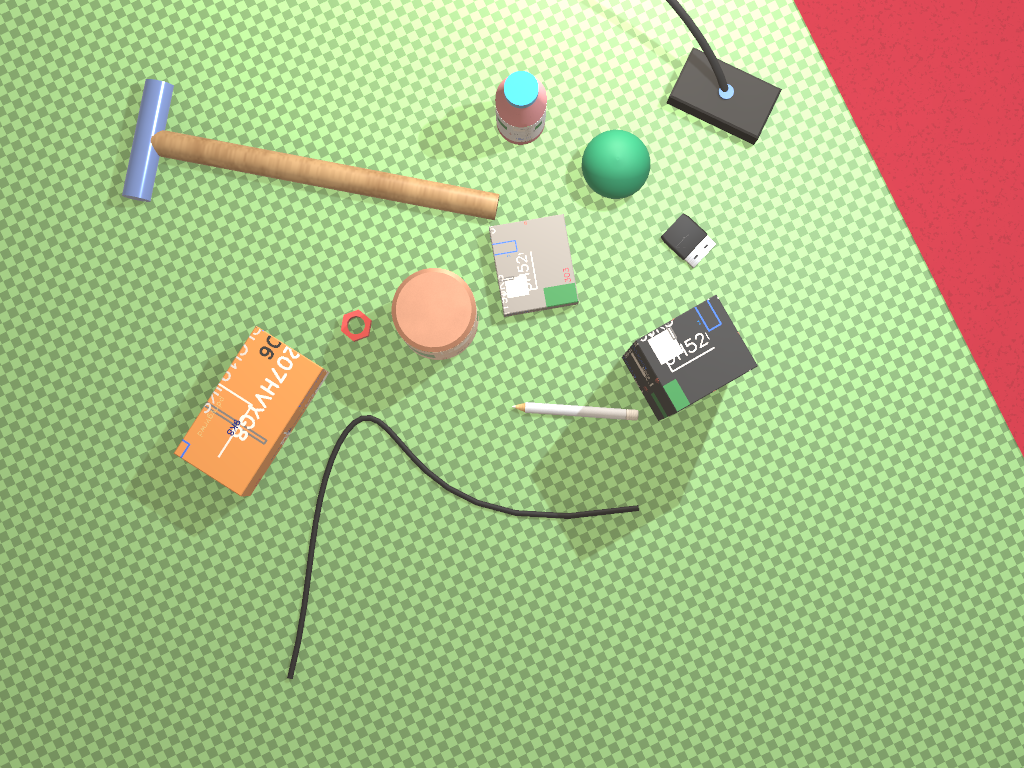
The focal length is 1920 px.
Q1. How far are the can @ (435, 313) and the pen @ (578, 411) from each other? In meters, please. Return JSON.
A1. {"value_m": 0.18}

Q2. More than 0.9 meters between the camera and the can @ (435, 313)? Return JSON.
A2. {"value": true}

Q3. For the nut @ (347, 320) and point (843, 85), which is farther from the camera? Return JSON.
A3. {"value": "point (843, 85)"}

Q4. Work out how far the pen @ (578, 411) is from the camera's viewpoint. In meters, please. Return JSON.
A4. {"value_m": 1.76}

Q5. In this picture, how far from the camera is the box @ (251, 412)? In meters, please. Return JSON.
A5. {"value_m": 1.71}

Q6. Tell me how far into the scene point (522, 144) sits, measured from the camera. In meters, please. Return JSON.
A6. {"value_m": 1.79}

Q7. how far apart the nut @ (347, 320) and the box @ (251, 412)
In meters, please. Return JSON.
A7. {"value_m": 0.13}

